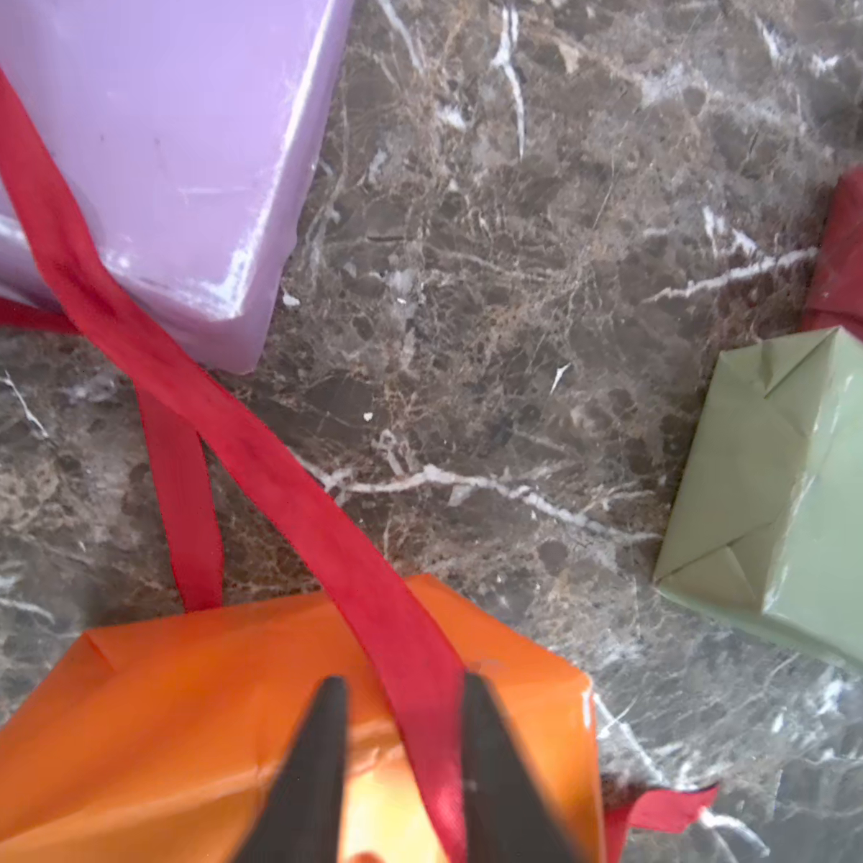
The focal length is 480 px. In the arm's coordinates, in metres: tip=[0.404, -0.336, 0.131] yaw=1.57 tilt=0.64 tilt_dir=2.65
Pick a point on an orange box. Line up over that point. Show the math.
Orange box: pixel (130, 765)
Going straight down, the gripper lands at: (392, 694)
Offset right in the picture ≈ -0.050 m
Offset up in the picture ≈ -0.011 m
Picture right, in the arm's axes = (cos(yaw), sin(yaw)) = (cos(1.57), sin(1.57)) = (0.001, 1.000)
Picture up, in the arm's axes = (-sin(yaw), cos(yaw)) = (-1.000, 0.001)
Move = offset right × picture right + offset up × picture up = -0.050 × (0.001, 1.000) + (-0.011) × (-1.000, 0.001) = (0.011, -0.050) m
Goal = tip + move = (0.404, -0.336) + (0.011, -0.050) = (0.415, -0.386) m
Distance to move = √(0.011² + (-0.050)²) = 0.051 m
Lined up before moving (within 0.02 m)? 0.051 ≥ 0.02, so no
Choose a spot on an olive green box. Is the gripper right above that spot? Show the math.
Olive green box: pixel (849, 534)
Going straight down, the gripper lands at: (392, 694)
Offset right in the picture ≈ 0.228 m
Offset up in the picture ≈ 0.017 m
Picture right, in the arm's axes = (cos(yaw), sin(yaw)) = (cos(1.57), sin(1.57)) = (0.001, 1.000)
Picture up, in the arm's axes = (-sin(yaw), cos(yaw)) = (-1.000, 0.001)
Move = offset right × picture right + offset up × picture up = 0.228 × (0.001, 1.000) + 0.017 × (-1.000, 0.001) = (-0.017, 0.228) m
Goal = tip + move = (0.404, -0.336) + (-0.017, 0.228) = (0.387, -0.108) m
Distance to move = √((-0.017)² + 0.228²) = 0.229 m
Lined up (within 0.02 m)? 0.229 ≥ 0.02, so no
